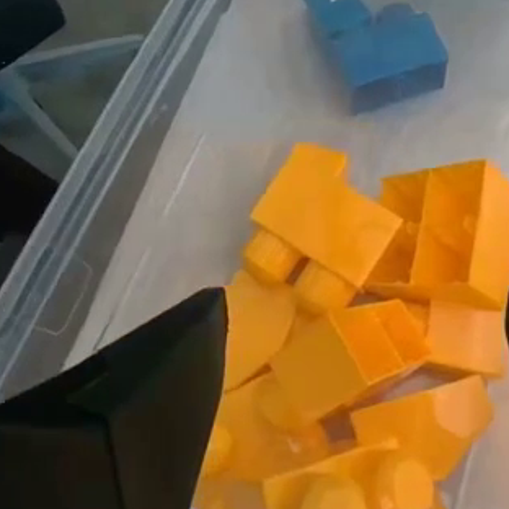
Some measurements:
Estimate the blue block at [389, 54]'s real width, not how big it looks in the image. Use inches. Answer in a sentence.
The width across the blue block at [389, 54] works out to 2.5 inches.
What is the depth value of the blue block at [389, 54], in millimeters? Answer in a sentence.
The blue block at [389, 54] sits 318 millimeters from the camera.
